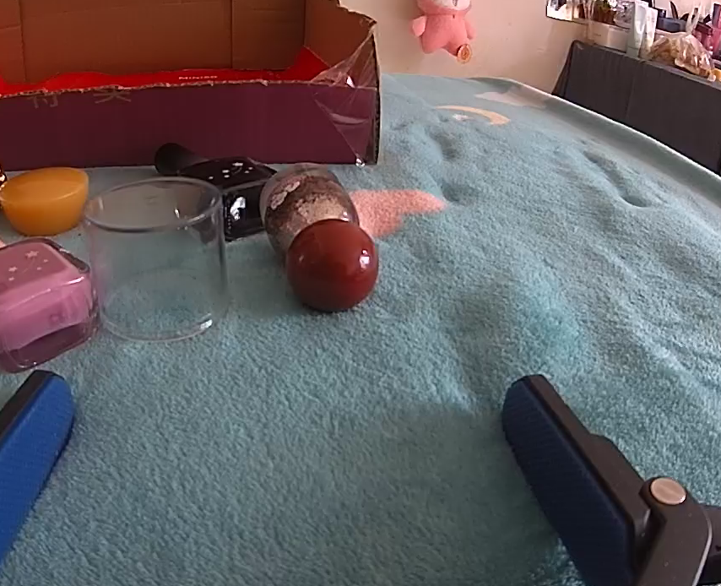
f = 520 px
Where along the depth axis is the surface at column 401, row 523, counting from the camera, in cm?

9.1 cm

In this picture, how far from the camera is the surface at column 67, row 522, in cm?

7.9 cm

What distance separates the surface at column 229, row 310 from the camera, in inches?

5.7 in

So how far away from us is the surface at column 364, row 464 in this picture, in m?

0.102 m

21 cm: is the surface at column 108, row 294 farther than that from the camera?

no

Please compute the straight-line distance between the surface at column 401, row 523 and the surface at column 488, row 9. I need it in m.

1.435 m

